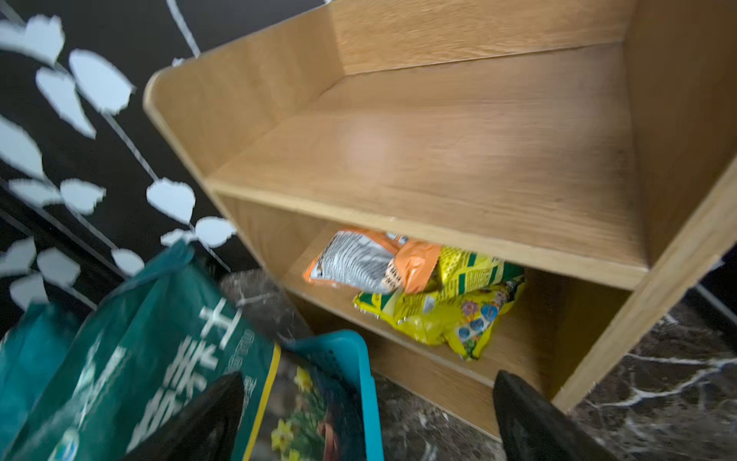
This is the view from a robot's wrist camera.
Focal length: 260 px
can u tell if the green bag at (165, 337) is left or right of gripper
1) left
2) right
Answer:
1
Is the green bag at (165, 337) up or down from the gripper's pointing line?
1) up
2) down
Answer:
2
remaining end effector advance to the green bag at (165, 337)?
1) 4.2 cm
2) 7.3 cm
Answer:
2
